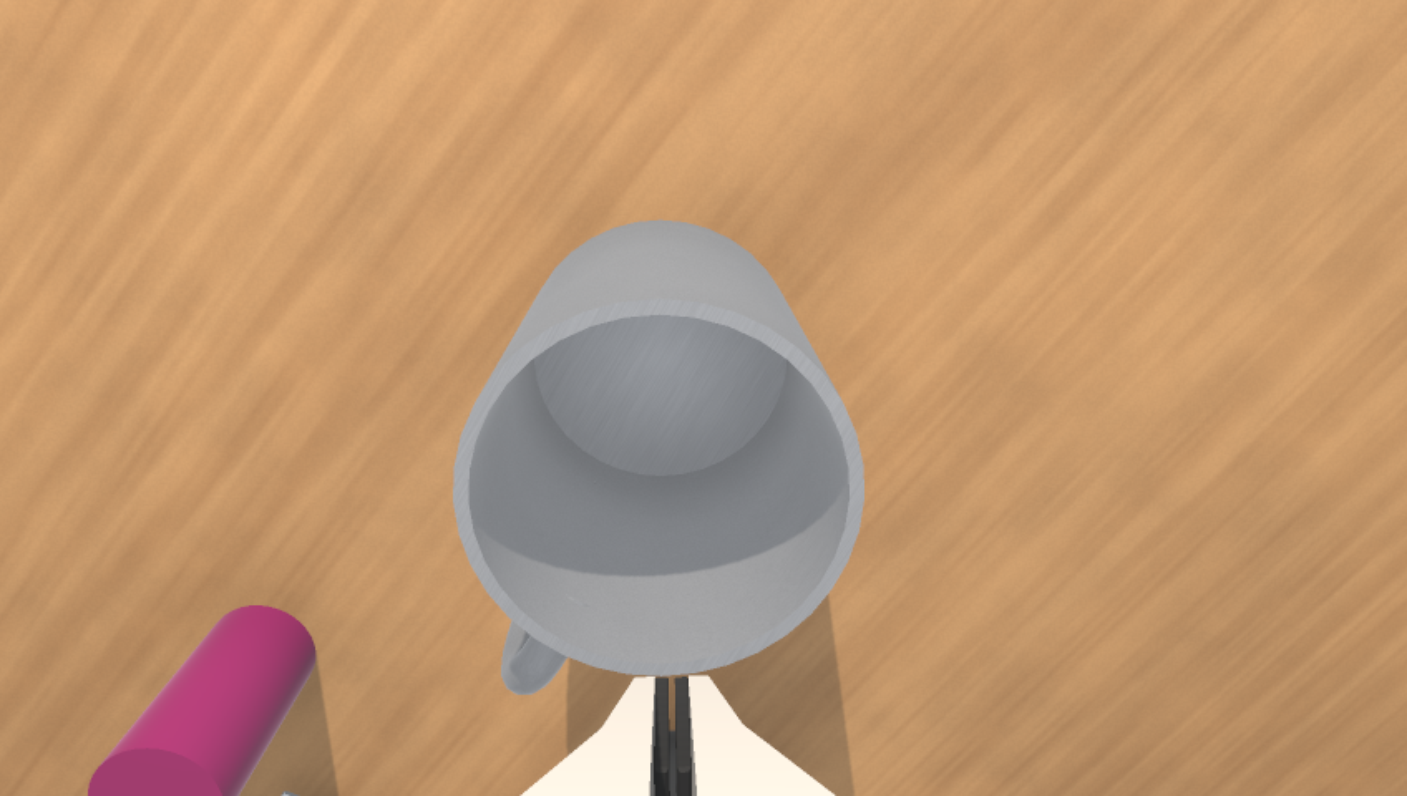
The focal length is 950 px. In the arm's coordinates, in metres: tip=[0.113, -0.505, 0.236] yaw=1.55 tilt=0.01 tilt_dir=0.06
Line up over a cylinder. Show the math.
Cylinder: pixel (214, 710)
Going straight down, the gripper lands at: (667, 384)
Gap right in the picture ≈ -0.124 m
Gap up in the picture ≈ -0.077 m
Picture right, in the arm's axes = (cos(yaw), sin(yaw)) = (cos(1.55), sin(1.55)) = (0.021, 1.000)
Picture up, in the arm's axes = (-sin(yaw), cos(yaw)) = (-1.000, 0.021)
Move = gap right · picture right + gap up · picture up = -0.124 · (0.021, 1.000) + (-0.077) · (-1.000, 0.021) = (0.074, -0.126) m
Target = tip + move = (0.113, -0.505) + (0.074, -0.126) = (0.187, -0.631) m
Distance to move = √(0.074² + (-0.126)²) = 0.146 m
Already lined up (within 0.02 m)? 0.146 ≥ 0.02, so no
